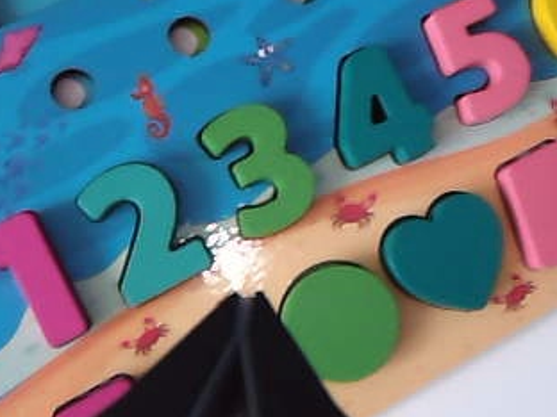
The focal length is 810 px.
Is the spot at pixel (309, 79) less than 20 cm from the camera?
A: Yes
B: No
B
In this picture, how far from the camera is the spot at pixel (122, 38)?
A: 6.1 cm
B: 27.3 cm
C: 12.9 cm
B
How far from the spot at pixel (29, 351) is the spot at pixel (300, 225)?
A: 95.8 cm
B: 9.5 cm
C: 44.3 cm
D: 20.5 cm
B
